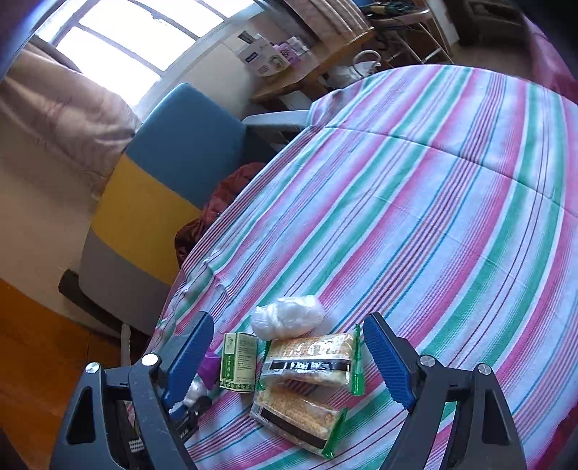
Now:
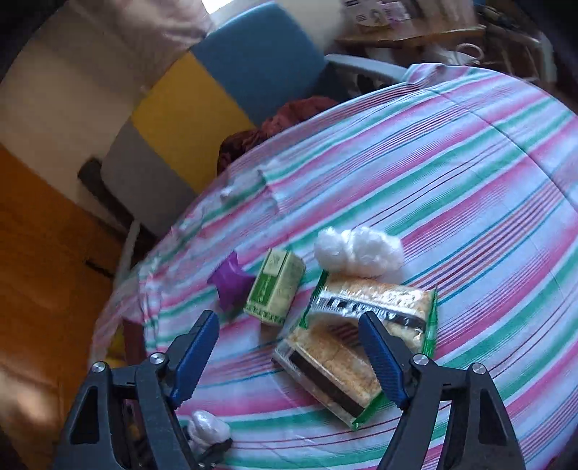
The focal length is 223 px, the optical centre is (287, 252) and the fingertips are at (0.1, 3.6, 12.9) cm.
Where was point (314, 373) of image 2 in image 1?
[281, 422]
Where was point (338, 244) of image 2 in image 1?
[265, 318]
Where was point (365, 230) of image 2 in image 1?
[282, 300]
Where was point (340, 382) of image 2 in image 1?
[301, 424]
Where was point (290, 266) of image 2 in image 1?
[242, 343]
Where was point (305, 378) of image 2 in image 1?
[276, 427]
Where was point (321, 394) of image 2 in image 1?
[291, 437]
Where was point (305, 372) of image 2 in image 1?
[274, 423]
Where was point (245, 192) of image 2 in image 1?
[201, 285]
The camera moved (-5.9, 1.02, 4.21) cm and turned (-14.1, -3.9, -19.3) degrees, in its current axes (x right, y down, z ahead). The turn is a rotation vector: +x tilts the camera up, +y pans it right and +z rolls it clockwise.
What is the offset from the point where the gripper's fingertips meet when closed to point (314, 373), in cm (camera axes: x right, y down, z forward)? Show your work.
Same point in image 1: (281, 422)
Lens distortion: too large to triangulate
Depth by eye ≈ 15.4 cm
Right of the camera ≈ 2.0 cm
Down from the camera ≈ 9.3 cm
Offset = (right, down, depth) - fingertips = (2.0, 9.3, 15.4) - (0.1, 3.6, 12.9) = (1.9, 5.7, 2.5) cm
Would closing now pinch that exact spot? no
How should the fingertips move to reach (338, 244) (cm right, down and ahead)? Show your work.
Same point in image 1: (265, 318)
Lens distortion: small
Corrected for the turn = (265, 318) rotated by (14.1, 3.9, 19.3) degrees = (270, 254)
Shift in x = 270 - 338 = -68 px
Pixels from centre = 270 - 287 = -17 px
Depth = (focal length × move right - pixels from centre × move ahead) / shift = (223 × (-5.9) - (-17) × 4.21) / (-68) = (-1315.7 - (-71.57)) / (-68) = -1244.13 / (-68) = 18.3 cm
Right of the camera = (x - centre x) × depth / focal length = (338 - 287) × 18.3 / 223 = 4.2 cm
Down from the camera = (y - centre y) × depth / focal length = (244 - 252) × 18.3 / 223 = -0.7 cm
Offset = (right, down, depth) - fingertips = (4.2, -0.7, 18.3) - (0.1, 3.6, 12.9) = (4.1, -4.3, 5.4) cm
Would closing now pinch that exact spot? no
